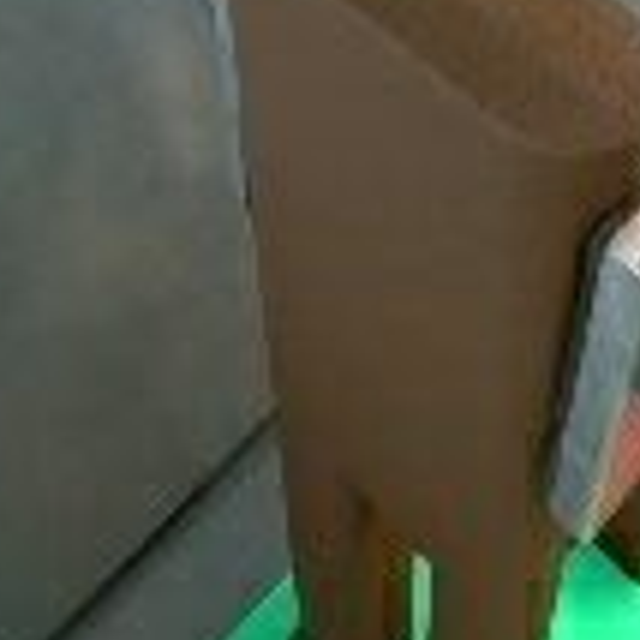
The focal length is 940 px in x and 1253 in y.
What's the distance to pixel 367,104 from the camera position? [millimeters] around 131 millimeters
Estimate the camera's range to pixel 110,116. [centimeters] around 30.8 centimeters
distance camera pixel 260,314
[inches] around 13.1 inches
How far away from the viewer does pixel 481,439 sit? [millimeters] around 142 millimeters
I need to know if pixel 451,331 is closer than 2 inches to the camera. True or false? false
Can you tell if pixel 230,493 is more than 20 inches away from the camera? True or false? false
